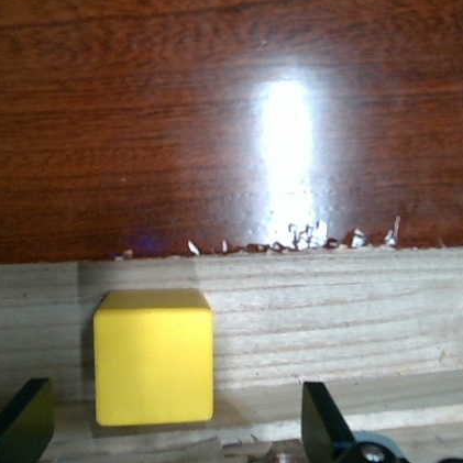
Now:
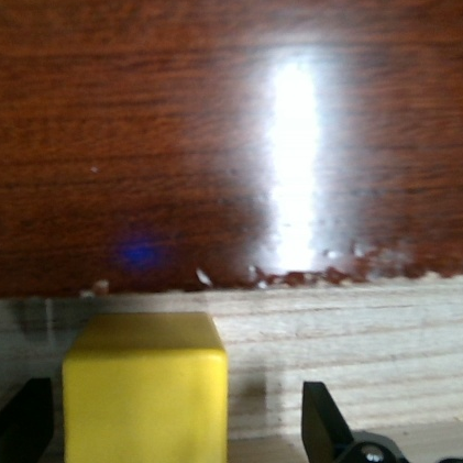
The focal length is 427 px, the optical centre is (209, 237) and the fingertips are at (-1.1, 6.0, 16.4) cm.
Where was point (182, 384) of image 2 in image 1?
[180, 333]
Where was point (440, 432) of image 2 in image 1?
[383, 382]
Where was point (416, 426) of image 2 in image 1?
[366, 379]
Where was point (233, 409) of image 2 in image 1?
[220, 365]
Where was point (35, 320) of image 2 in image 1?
[65, 295]
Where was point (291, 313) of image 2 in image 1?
[265, 289]
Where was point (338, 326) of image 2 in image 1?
[302, 299]
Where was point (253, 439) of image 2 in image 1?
[236, 389]
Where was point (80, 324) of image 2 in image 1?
[100, 298]
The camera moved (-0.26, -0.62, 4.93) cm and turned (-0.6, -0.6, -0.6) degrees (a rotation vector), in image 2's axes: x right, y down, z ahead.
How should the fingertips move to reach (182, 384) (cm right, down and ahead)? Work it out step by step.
Same point in image 1: (180, 333)
Lens distortion: small
Without the rotation = (180, 333) rotated by (0.6, 0.6, 0.6) degrees = (184, 328)
Shift in y = 328 − 384 = -56 px
Pixels from centre = 328 − 237 = 91 px
Depth = (focal length × move down − pixels from centre × move ahead) / shift = (427 × (-0.62) − 91 × 4.93) / (-56) = (-264.74 − 448.63) / (-56) = -713.37 / (-56) = 12.7 cm
Right of the camera = (x − centre x) × depth / focal length = (182 − 209) × 12.7 / 427 = -0.8 cm
Down from the camera = (y − centre y) × depth / focal length = (384 − 237) × 12.7 / 427 = 4.4 cm
Offset = (right, down, depth) − fingertips = (-0.8, 4.4, 12.7) − (-1.1, 6.0, 16.4) = (0.3, -1.6, -3.7) cm
Is that point where the fingertips would close? no
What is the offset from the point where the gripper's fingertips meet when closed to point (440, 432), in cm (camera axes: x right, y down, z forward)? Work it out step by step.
Same point in image 1: (383, 382)
Lens distortion: small
Without the rotation = (383, 382) rotated by (0.6, 0.6, 0.6) degrees = (386, 379)
Shift in x = 386 − 440 = -54 px
Pixels from centre = 386 − 209 = 177 px
Depth = (focal length × move right − pixels from centre × move ahead) / shift = (427 × (-0.26) − 177 × 4.93) / (-54) = (-111.02 − 872.61) / (-54) = -983.63 / (-54) = 18.2 cm
Right of the camera ≈ 10.0 cm
Down from the camera ≈ 8.5 cm
Offset = (right, down, depth) − fingertips = (10.0, 8.5, 18.2) − (-1.1, 6.0, 16.4) = (11.1, 2.5, 1.8) cm
Is that point where the fingertips would close? no
